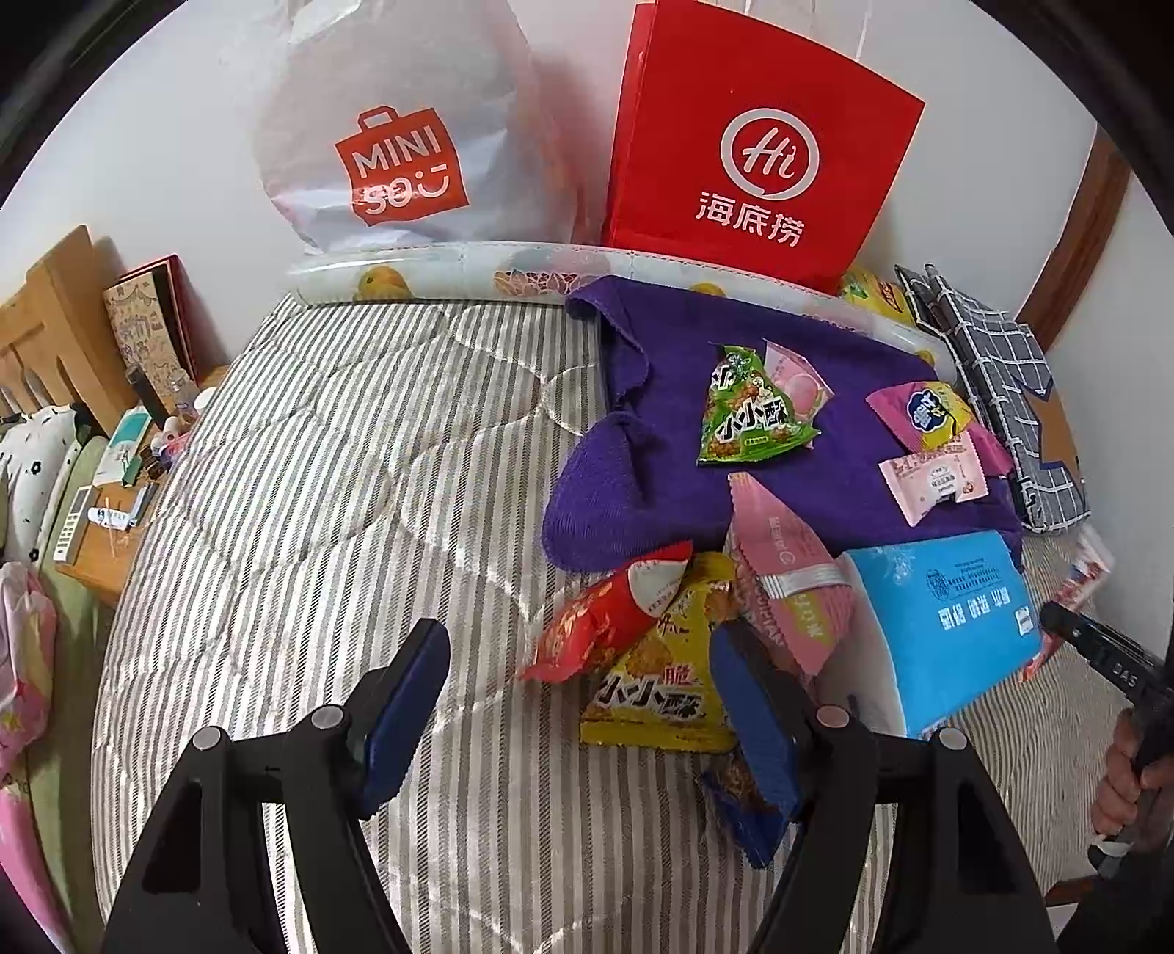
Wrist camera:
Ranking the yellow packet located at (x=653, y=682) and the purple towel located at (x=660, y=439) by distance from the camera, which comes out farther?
The purple towel

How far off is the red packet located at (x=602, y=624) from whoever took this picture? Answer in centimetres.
15.0 cm

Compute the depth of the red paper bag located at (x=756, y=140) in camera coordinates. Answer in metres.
0.240 m

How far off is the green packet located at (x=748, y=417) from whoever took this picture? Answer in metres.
0.227 m

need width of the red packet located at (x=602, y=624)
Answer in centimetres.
2.7 cm

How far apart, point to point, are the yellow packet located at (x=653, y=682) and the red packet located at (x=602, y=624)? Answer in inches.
1.2 in

